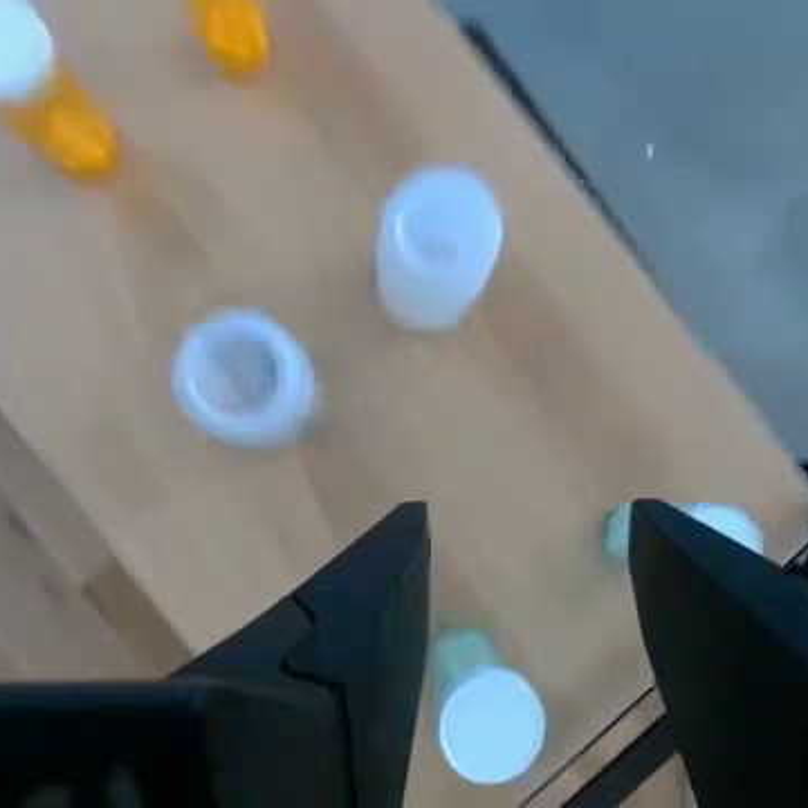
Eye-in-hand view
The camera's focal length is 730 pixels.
<question>Which has less clearance from the photo's bottom edge, the yellowish bottle located at column 245, row 34 or the white cap located at column 490, row 714?</question>
<answer>The white cap.</answer>
<question>If you edit the photo so the yellowish bottle located at column 245, row 34 and the white cap located at column 490, row 714 trade places, would the white cap located at column 490, row 714 then be on the left or right of the yellowish bottle located at column 245, row 34?</question>
<answer>Left.</answer>
<question>What sign is the yellowish bottle located at column 245, row 34's horizontal offset from centre if rightward counts as positive, positive or negative?</question>
<answer>Negative.</answer>
